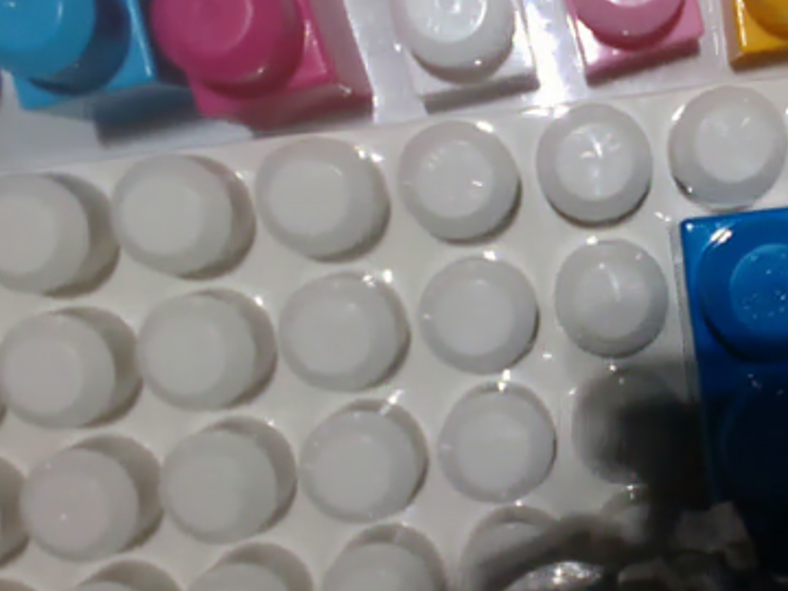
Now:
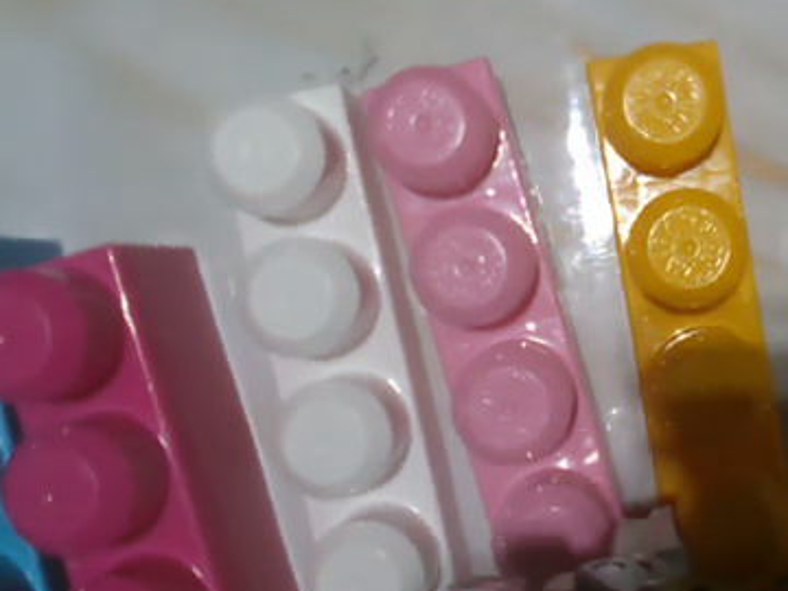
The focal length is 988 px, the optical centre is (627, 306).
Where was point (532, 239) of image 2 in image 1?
out of view
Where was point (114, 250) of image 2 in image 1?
out of view
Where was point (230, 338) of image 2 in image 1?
out of view
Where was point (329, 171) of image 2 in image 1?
out of view
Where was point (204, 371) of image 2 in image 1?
out of view
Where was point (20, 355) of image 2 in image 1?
out of view
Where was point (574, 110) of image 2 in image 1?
out of view
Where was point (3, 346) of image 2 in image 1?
out of view
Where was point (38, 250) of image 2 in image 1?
out of view
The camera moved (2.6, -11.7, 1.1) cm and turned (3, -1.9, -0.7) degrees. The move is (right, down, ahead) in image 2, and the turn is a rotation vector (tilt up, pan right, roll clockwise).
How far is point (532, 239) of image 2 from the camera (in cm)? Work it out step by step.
Match in image 1: out of view, so can't triangulate
Depth: about 23.0 cm
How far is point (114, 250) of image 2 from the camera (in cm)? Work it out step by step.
Match in image 1: out of view, so can't triangulate
Depth: about 21.3 cm
